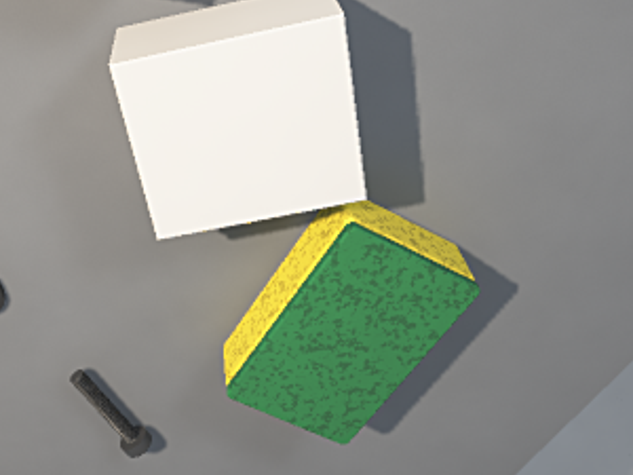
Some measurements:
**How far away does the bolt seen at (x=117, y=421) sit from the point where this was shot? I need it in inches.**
It's about 15.4 inches away.

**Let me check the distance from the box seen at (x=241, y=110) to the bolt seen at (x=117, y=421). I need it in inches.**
Somewhere around 7.2 inches.

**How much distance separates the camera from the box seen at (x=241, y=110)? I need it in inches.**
The box seen at (x=241, y=110) sits about 11.2 inches away.

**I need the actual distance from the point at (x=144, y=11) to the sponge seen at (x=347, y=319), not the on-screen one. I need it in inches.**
Just about 5.7 inches.

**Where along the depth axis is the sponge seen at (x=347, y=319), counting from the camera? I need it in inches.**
The sponge seen at (x=347, y=319) sits about 13.6 inches away.

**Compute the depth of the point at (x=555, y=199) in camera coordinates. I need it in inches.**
Close to 14.6 inches.

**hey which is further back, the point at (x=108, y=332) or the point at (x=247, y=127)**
The point at (x=108, y=332) is further away.

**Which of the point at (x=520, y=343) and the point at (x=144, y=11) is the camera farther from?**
The point at (x=520, y=343), I'd say.

